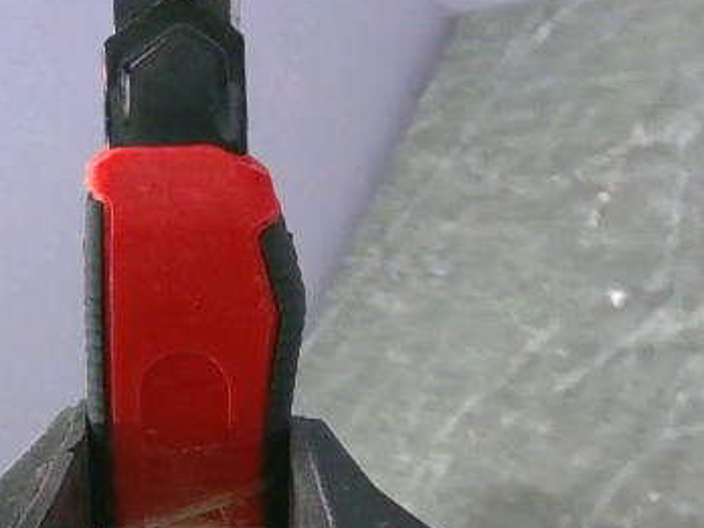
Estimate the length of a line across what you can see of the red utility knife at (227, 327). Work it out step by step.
Real span ≈ 3.1 cm
Opposite edges: (90, 327), (302, 327)
Apparent span = 302 - 90 = 212 px
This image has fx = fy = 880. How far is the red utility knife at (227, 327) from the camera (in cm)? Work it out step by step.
Depth = focal length · real span / apparent span = 880 · 3.1 / 212 = 12.9 cm
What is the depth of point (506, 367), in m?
0.60
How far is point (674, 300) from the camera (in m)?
0.52
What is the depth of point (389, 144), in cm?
88.3
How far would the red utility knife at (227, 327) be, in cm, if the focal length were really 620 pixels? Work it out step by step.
Depth = focal length · real span / apparent span = 620 · 3.1 / 212 = 9.1 cm
